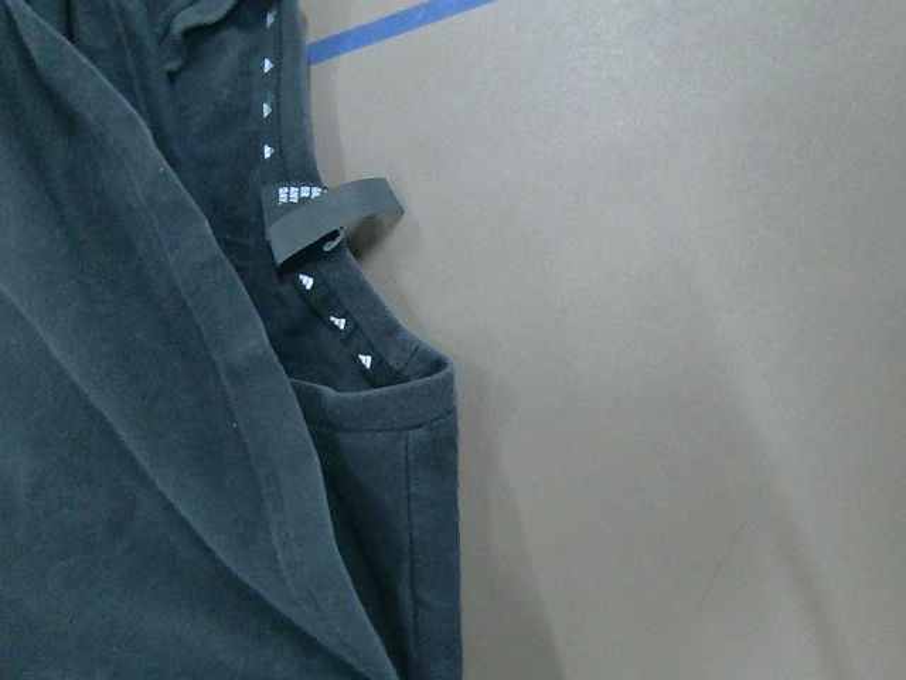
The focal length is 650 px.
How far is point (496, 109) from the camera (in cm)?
25.6
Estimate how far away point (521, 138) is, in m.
0.25
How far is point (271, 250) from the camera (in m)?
0.25
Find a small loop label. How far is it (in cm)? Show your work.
Pixel: (327, 216)
Edges: (267, 227), (390, 188)
Apparent size = √((390 - 267)² + (227 - 188)²) = 129 px
True size ≈ 4.9 cm
Distance from the camera = focal length × true size / apparent size = 650 × 4.9 / 129 = 24.7 cm
